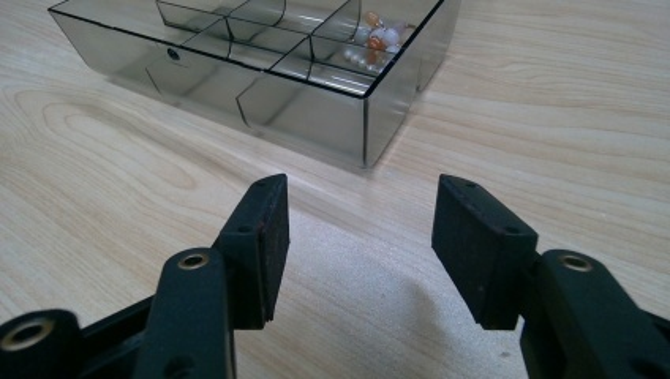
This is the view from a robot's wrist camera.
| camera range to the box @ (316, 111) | 5 inches. |
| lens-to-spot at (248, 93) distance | 6 inches. |
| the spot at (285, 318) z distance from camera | 4 inches. |
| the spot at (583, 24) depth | 9 inches. |
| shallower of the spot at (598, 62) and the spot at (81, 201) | The spot at (81, 201). |
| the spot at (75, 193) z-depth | 6 inches. |
